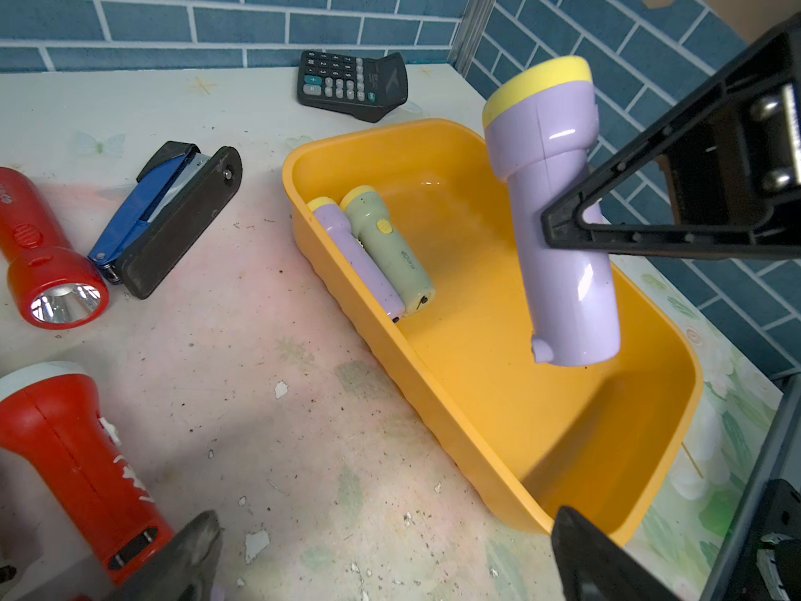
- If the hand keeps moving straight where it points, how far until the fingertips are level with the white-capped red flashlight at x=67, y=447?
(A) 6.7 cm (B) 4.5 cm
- A
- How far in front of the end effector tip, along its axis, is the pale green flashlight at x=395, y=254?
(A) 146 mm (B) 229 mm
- B
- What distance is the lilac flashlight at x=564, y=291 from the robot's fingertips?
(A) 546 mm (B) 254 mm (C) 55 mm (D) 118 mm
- D
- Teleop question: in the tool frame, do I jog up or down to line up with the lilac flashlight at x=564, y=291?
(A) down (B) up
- B
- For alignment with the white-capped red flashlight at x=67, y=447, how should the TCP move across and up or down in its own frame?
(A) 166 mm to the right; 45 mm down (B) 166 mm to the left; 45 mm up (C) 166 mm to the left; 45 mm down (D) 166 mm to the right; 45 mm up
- C
